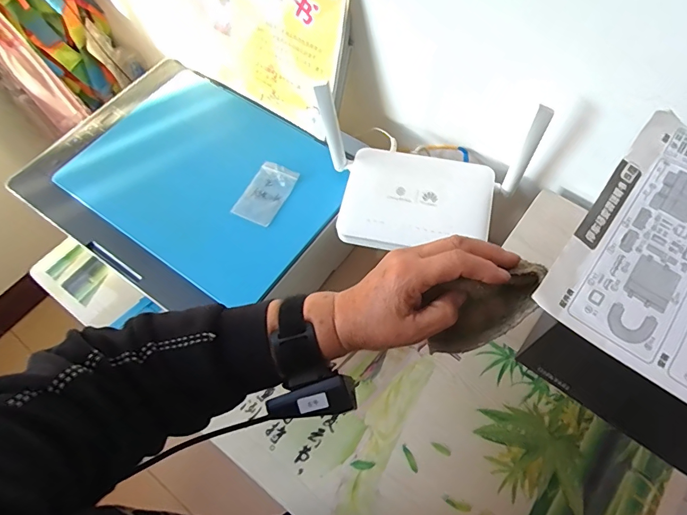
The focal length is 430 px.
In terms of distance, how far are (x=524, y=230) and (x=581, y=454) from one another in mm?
331

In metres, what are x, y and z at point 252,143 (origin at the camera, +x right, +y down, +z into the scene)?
(-0.133, -0.170, 0.647)

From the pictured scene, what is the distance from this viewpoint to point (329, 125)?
51.3 cm

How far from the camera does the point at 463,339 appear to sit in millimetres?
353

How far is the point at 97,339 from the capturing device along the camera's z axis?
0.35 meters

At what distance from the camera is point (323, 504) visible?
575 millimetres

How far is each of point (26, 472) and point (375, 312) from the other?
21.9cm

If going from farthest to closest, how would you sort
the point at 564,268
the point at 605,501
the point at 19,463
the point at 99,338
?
the point at 605,501, the point at 99,338, the point at 564,268, the point at 19,463

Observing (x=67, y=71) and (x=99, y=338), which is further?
(x=67, y=71)

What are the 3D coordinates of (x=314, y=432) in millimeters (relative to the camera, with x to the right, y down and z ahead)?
(-39, 250, 612)

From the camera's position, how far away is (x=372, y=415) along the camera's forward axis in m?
0.61

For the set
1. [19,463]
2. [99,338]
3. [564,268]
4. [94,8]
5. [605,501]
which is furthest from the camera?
[94,8]

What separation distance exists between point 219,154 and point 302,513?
516 mm

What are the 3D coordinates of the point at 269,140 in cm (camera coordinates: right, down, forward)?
(-10.9, -17.5, 64.8)

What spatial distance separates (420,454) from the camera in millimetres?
582

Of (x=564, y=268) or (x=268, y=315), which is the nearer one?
(x=564, y=268)

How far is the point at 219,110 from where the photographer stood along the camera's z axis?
0.67m

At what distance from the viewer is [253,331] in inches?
13.70

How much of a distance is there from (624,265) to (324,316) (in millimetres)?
223

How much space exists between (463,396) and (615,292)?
0.38 metres

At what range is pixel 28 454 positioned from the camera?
0.26 metres

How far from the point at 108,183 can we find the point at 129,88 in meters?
0.19
